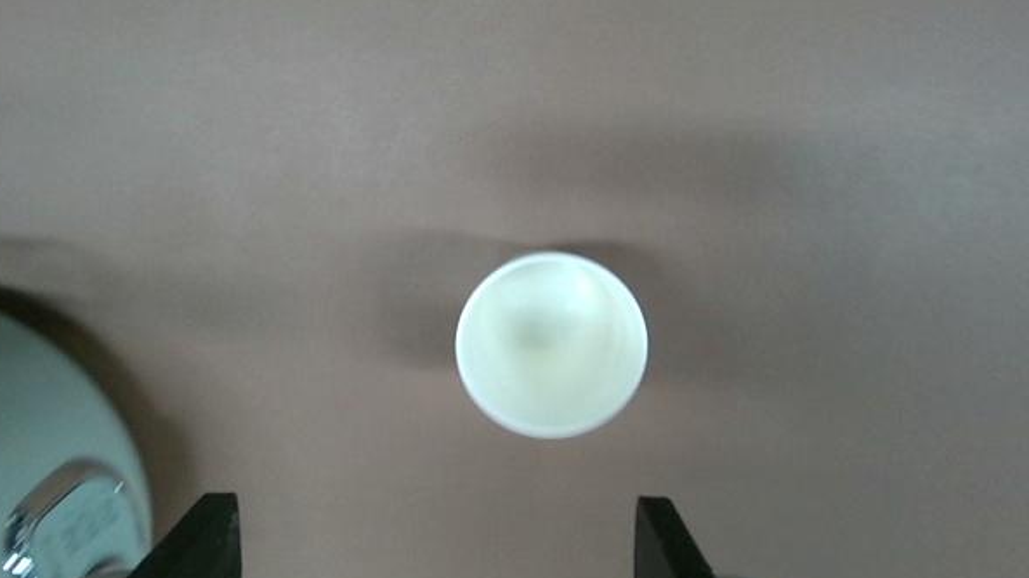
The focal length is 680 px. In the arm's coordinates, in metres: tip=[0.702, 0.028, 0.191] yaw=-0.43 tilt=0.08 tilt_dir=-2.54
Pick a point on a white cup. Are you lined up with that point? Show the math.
White cup: at (552, 330)
Going straight down, the gripper lands at: (465, 389)
Gap right in the image ≈ 0.041 m
Gap up in the image ≈ 0.004 m
Image right, in the arm's axes = (cos(yaw), sin(yaw)) = (cos(-0.43), sin(-0.43)) = (0.909, -0.417)
Image up, in the arm's axes = (-sin(yaw), cos(yaw)) = (0.417, 0.909)
Move = gap right * image right + gap up * image up = 0.041 * (0.909, -0.417) + 0.004 * (0.417, 0.909) = (0.039, -0.013) m
Goal = tip + move = (0.702, 0.028) + (0.039, -0.013) = (0.741, 0.015) m
Distance to move = sqrt(0.039^2 + (-0.013)^2) = 0.041 m
Lined up (within 0.02 m)? 0.041 >= 0.02, so no
